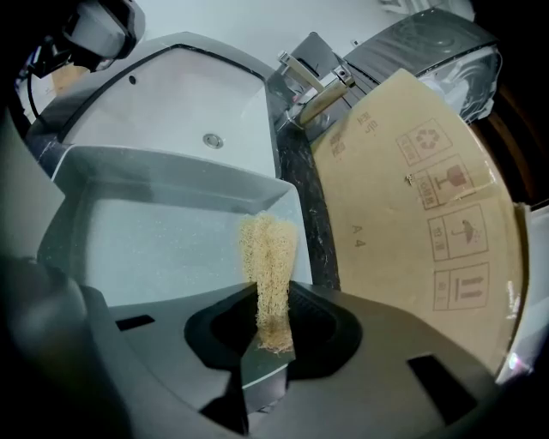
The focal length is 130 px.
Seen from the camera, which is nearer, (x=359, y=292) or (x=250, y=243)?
(x=250, y=243)

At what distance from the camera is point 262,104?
0.919ft

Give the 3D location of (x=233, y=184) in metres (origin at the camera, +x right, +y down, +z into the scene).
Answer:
(-0.037, -0.029, 0.107)

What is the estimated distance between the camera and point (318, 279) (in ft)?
0.58

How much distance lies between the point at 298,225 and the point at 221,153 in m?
0.32

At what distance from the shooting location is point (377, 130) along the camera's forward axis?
0.16 metres

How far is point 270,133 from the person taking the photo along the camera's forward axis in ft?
0.76

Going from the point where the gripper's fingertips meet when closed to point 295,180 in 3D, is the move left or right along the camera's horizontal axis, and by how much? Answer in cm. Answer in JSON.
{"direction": "right", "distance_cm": 3.9}

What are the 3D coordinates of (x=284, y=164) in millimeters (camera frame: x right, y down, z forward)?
(13, -89, 205)

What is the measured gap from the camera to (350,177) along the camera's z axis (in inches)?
8.20

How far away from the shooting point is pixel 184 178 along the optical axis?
8.5cm

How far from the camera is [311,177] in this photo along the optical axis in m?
0.25

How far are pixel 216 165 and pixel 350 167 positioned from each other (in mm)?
223

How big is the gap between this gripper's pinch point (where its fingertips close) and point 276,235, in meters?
0.04

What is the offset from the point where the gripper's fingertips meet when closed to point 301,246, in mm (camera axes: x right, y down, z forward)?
(31, -26, 11)

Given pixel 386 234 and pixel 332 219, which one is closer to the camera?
pixel 386 234

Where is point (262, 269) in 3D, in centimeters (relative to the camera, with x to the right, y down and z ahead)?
(-1.0, 4.1, 9.8)

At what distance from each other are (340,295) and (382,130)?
24.6cm

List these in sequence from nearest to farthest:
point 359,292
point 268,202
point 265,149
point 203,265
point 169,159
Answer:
point 169,159
point 203,265
point 268,202
point 359,292
point 265,149

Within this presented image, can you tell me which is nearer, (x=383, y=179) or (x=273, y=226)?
(x=273, y=226)

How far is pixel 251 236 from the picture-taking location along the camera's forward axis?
11.4cm

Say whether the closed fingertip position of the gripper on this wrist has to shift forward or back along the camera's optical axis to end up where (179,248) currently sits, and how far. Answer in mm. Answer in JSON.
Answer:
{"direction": "back", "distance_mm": 20}

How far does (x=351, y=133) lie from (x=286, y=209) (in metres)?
0.22

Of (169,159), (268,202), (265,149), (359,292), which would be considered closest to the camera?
(169,159)

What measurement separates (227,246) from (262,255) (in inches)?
1.32

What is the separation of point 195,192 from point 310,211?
0.545ft

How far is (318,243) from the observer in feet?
0.65
